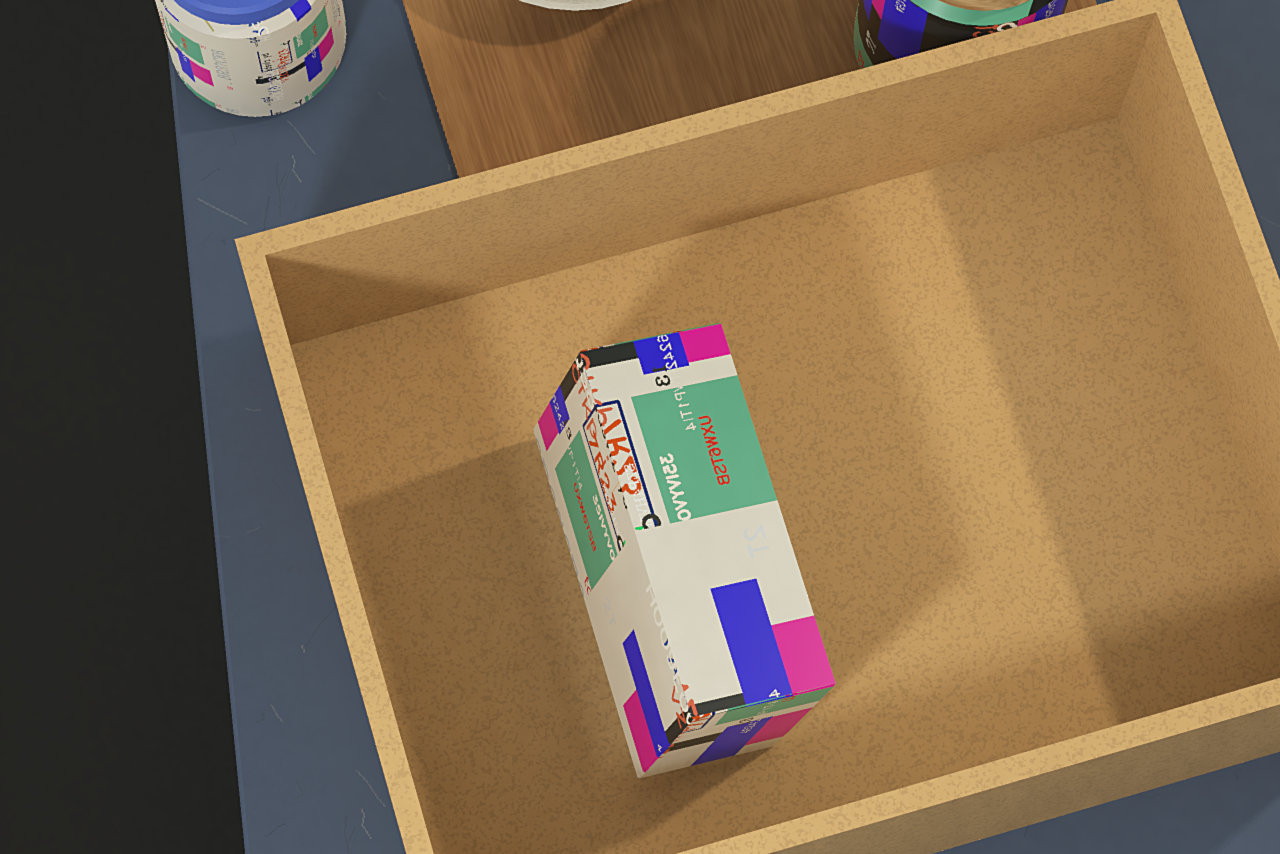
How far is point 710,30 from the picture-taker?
5.357ft

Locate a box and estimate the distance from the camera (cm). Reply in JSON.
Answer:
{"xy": [681, 550], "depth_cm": 146.0}

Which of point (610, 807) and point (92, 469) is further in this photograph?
point (92, 469)

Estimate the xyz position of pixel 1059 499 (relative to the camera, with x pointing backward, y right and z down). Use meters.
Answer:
(-1.571, 0.180, 0.031)

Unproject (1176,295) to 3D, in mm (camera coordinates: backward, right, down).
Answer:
(-1598, 234, -57)

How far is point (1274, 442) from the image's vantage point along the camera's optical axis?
151.4 cm

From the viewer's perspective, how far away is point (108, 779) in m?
2.223

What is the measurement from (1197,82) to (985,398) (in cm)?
17.2

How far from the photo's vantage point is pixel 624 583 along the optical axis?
4.867 feet

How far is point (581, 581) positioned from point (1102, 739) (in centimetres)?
24.3

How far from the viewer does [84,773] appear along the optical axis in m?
2.224

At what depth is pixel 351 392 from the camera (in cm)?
158.1

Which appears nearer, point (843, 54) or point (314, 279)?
point (314, 279)

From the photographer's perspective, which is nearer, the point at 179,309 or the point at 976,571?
the point at 976,571

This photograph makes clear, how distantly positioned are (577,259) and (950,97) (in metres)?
0.179

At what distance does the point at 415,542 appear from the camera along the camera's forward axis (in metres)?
1.562

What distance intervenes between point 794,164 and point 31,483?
85.9 centimetres

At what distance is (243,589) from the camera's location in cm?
155.8
